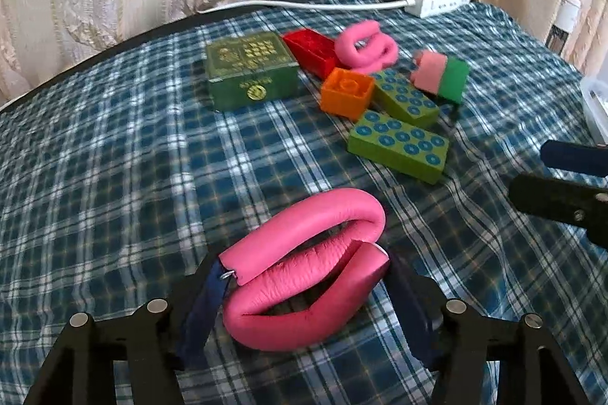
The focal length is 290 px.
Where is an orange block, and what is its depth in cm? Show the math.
Location: (347, 92)
Edge pixels: (321, 87), (370, 100)
Size in the image = sqrt((370 - 321)^2 + (100 - 87)^2) = 51 px
True size: about 3.4 cm
Depth = focal length * true size / size in the image = 290 * 3.4 / 51 = 19.3 cm
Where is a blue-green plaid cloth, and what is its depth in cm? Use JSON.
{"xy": [95, 192], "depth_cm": 16.2}
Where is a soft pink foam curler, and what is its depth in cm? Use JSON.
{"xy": [269, 279], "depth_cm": 10.5}
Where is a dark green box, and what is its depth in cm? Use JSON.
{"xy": [253, 68], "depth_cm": 19.2}
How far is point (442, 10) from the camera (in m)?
0.362
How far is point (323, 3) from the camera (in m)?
0.360
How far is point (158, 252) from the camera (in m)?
0.137
